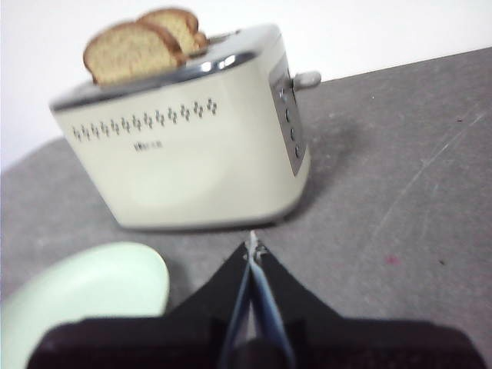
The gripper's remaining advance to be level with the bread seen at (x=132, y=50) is 25 cm.
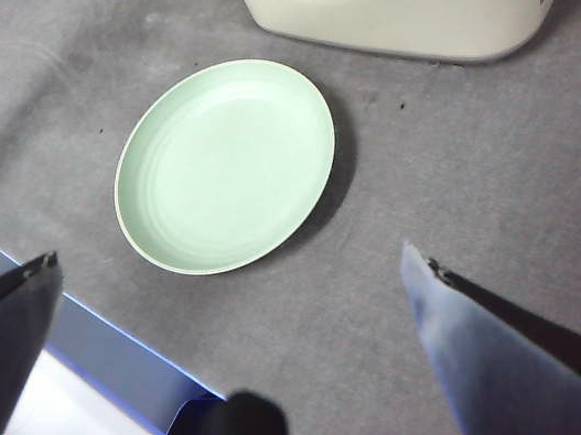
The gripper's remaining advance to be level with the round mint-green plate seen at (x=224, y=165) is 28 cm.
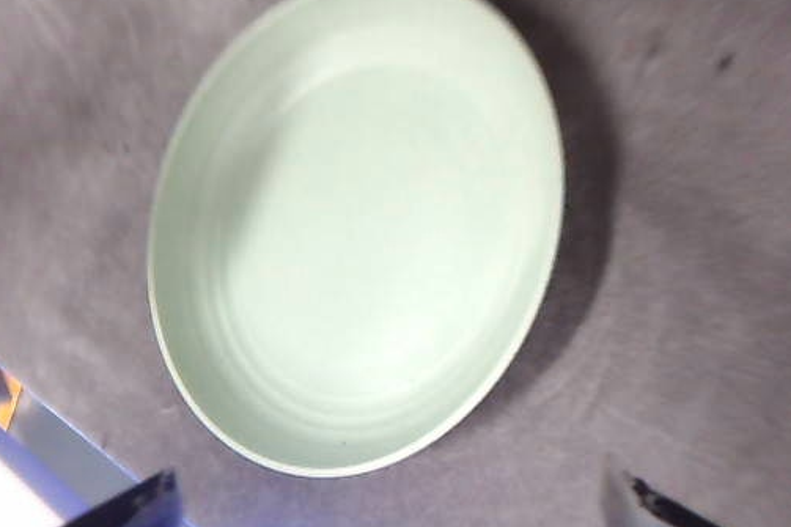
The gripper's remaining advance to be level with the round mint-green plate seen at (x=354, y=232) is 17 cm.
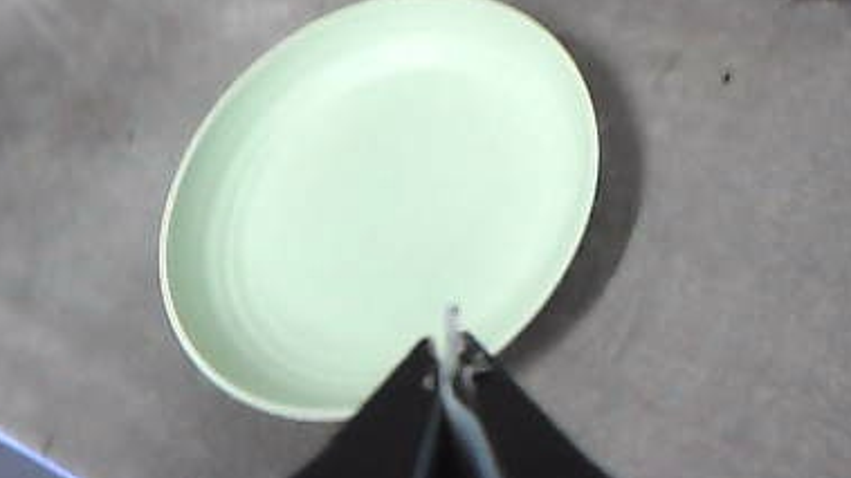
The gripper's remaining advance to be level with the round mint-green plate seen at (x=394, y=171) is 29 cm.
